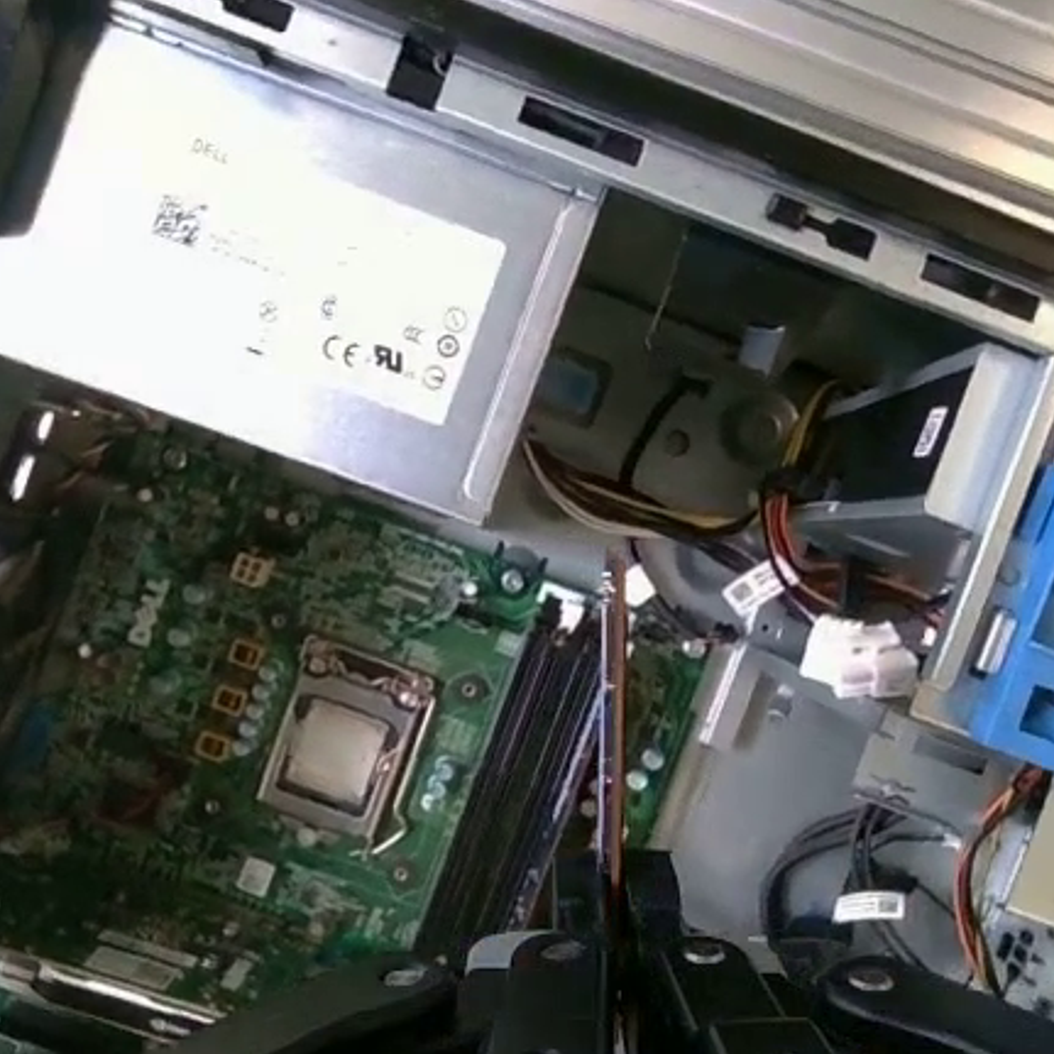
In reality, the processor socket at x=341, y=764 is 5.0 cm wide.
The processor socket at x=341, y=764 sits 35.8 cm from the camera.
